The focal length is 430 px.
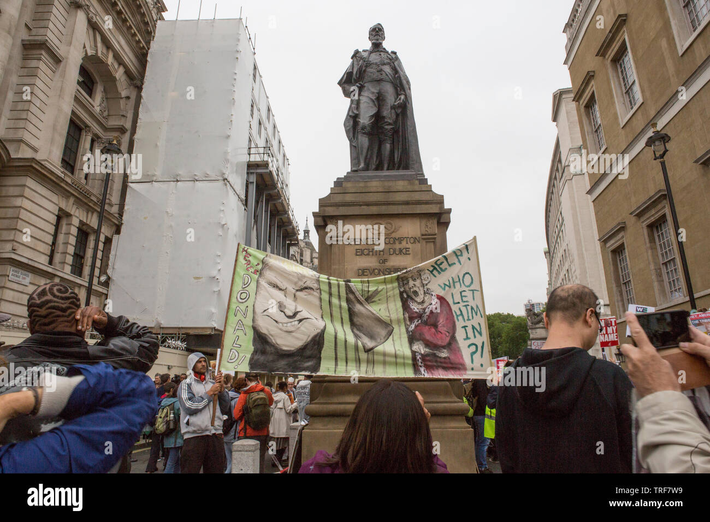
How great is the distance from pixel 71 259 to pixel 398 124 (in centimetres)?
2128

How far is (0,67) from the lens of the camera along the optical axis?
18.6 m

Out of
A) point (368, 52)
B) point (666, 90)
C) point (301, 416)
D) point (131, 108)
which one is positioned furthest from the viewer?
point (131, 108)

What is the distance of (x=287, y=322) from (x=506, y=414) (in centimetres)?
320

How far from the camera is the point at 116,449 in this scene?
1.95 meters

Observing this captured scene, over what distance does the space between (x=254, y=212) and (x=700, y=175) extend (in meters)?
27.7

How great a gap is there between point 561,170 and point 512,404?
169 feet

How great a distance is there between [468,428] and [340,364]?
6.02ft

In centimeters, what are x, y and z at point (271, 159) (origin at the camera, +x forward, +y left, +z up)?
(4188, 811, 980)

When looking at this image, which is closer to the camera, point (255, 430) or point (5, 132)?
point (255, 430)

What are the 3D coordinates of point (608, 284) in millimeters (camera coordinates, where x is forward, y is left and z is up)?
(21234, -12422, -1166)

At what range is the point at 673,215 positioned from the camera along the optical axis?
40.1 ft

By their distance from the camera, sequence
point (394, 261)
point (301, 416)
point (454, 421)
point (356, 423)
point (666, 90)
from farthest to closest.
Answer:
point (666, 90)
point (301, 416)
point (394, 261)
point (454, 421)
point (356, 423)

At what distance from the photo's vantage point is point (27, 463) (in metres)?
1.69

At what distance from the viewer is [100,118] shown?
2636 cm

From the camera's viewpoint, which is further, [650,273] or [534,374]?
[650,273]

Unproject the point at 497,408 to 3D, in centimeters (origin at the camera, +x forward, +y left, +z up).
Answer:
(250, -82, -85)

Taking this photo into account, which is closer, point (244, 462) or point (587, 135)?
point (244, 462)

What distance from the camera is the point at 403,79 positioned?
8914 millimetres

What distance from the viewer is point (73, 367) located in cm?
200

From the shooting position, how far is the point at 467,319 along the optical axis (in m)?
5.31

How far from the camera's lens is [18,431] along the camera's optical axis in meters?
1.81

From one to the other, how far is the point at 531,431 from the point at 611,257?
21.7 meters
